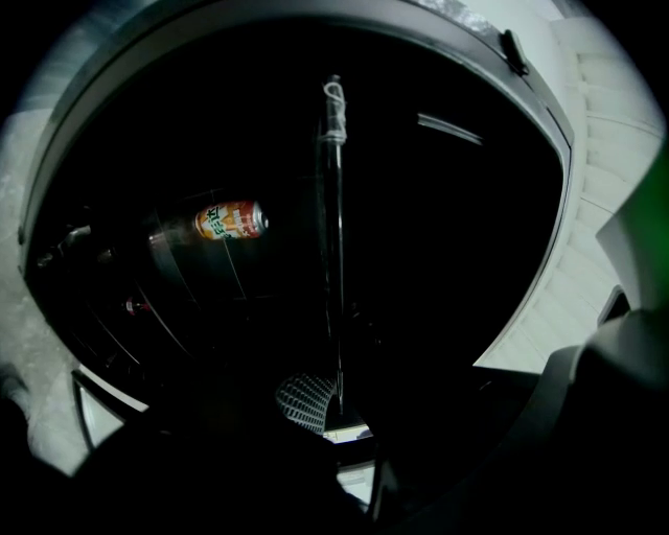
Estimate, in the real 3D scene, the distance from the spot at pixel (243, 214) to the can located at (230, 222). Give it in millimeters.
Approximately 23 mm.
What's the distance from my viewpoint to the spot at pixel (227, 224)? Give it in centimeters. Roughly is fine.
Approximately 20 cm.
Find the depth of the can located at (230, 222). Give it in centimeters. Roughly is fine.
Approximately 20 cm.
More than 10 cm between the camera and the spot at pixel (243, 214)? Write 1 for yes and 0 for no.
1
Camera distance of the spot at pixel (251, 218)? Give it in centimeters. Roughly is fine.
Approximately 21 cm.
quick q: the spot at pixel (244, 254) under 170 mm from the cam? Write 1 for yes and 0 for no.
0
